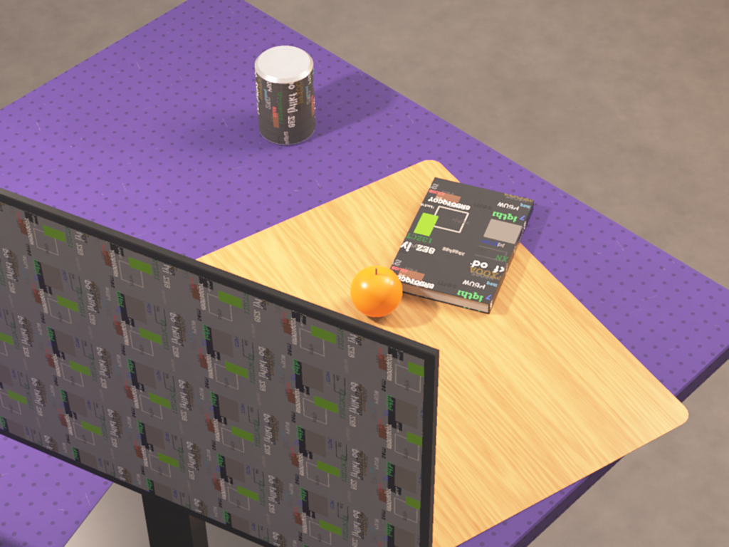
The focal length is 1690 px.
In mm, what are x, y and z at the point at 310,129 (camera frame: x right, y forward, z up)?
(-70, 2186, 186)

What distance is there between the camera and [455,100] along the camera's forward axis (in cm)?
367.0

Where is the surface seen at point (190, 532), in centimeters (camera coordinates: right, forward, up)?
(-17.2, 167.2, -25.6)

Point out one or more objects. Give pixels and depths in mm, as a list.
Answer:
- book (461, 244): 2031 mm

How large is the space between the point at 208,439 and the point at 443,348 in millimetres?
477

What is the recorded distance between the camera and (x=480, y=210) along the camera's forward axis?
6.801ft

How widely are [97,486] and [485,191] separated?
0.619 meters

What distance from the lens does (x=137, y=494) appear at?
1.782 meters

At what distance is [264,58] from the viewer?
7.020 feet

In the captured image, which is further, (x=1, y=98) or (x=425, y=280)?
(x=1, y=98)

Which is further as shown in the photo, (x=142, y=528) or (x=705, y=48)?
(x=705, y=48)

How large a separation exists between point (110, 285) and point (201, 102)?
848mm

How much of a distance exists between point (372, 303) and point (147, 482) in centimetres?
41.4

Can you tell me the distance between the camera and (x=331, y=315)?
1.326 meters

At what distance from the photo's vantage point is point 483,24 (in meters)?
3.860

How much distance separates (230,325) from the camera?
1.394m

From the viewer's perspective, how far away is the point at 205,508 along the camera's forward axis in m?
1.608

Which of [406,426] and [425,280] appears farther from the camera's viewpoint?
[425,280]
